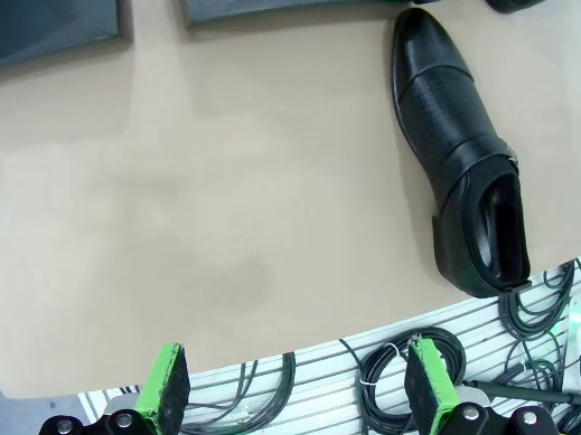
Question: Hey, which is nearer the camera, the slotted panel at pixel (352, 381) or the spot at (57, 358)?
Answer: the spot at (57, 358)

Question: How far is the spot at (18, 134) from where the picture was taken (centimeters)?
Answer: 30.9 cm

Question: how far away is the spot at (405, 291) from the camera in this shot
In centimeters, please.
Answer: 38.9 cm

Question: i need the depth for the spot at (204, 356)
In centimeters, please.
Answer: 36.1 cm

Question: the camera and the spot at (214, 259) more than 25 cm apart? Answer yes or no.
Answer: yes

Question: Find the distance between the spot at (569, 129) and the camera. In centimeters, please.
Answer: 40.6 cm

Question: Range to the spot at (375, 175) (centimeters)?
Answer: 37.0 cm

